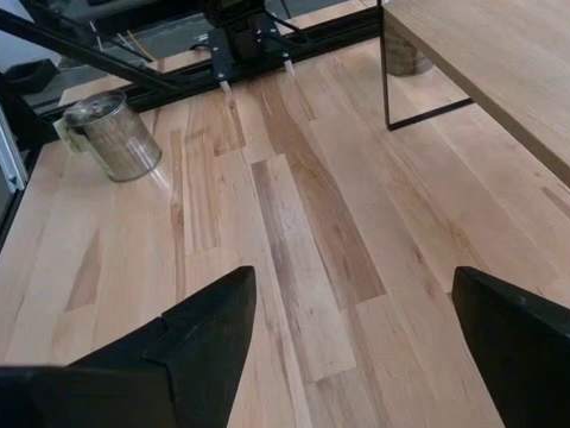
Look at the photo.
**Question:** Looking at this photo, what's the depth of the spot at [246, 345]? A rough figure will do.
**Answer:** I'd say 0.10 m.

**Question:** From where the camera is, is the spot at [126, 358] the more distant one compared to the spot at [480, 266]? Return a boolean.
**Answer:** False

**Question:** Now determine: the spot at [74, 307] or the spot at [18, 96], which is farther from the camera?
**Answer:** I'd go with the spot at [18, 96].

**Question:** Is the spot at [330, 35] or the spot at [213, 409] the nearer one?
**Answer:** The spot at [213, 409], it seems.

